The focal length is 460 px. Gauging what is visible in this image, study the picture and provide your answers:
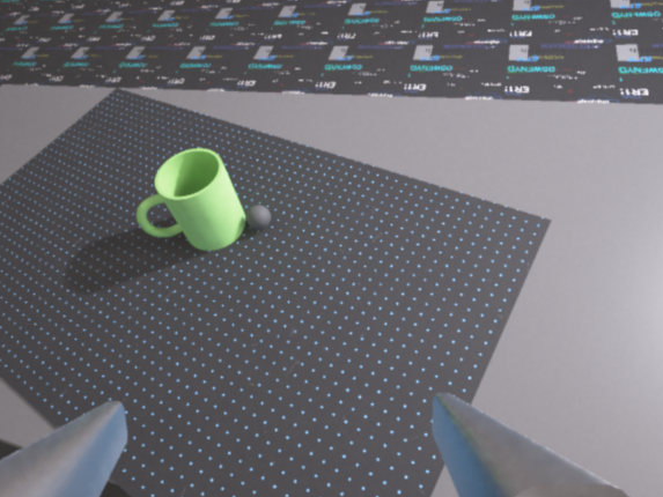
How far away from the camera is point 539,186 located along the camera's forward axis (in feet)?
1.695

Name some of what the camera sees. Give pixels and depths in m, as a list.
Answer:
- ball (258,216): 0.509 m
- mug (201,210): 0.468 m

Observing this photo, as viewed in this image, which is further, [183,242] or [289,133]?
[289,133]

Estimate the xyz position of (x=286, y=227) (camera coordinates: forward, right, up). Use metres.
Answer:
(0.527, -0.053, 0.025)

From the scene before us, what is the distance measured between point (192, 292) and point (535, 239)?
1.169 feet

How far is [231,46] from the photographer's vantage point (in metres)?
2.108

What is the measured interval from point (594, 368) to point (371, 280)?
0.657 ft

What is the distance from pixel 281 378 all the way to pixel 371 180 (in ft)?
0.836

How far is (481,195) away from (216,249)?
30.1 cm

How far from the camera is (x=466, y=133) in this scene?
579mm

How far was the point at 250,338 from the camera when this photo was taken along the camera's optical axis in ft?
1.477

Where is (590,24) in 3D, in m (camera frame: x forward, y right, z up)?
(1.818, 0.976, 0.850)

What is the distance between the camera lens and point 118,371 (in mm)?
446

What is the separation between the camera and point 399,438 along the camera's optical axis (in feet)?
1.254

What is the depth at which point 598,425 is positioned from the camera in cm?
37.4

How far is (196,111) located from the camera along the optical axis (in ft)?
2.247
